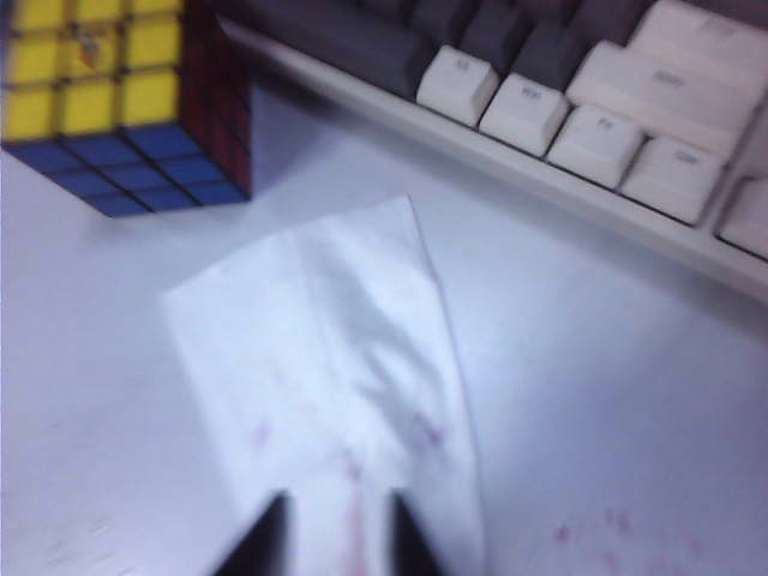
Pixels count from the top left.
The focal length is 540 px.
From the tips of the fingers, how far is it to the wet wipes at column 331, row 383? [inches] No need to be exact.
Something like 4 in.
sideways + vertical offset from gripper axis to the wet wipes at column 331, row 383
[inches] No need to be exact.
Move 1 in left and 2 in down.
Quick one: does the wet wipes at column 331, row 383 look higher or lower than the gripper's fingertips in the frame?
The wet wipes at column 331, row 383 is higher in the frame.
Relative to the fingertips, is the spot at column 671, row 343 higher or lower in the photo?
The spot at column 671, row 343 is higher in the photo.
